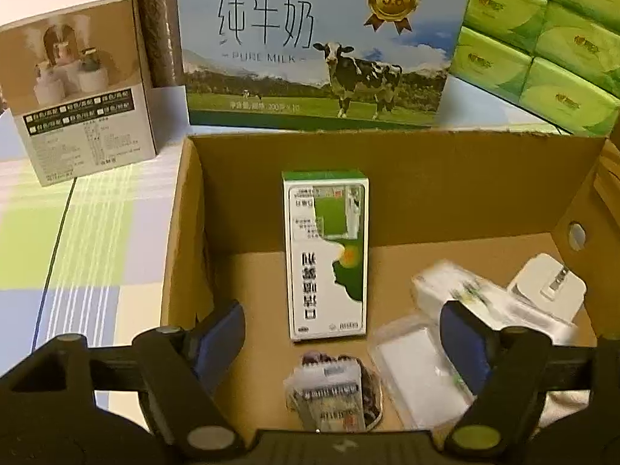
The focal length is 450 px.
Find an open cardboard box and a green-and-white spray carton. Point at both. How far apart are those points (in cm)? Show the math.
Open cardboard box: pixel (399, 159), depth ≈ 31.2 cm
Green-and-white spray carton: pixel (326, 252), depth ≈ 29.4 cm
Gap across the image ≈ 8.0 cm
Depth gap = 31.2 − 29.4 = 1.8 cm
Distance = √(gap across the image² + depth gap²) = √(8.0² + 1.8²) = 8.2 cm
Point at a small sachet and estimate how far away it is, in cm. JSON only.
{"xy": [334, 391], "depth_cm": 25.2}
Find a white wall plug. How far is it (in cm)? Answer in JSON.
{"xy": [548, 290], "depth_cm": 33.6}
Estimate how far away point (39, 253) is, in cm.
33.6
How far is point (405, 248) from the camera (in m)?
0.39
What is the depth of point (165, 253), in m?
0.36
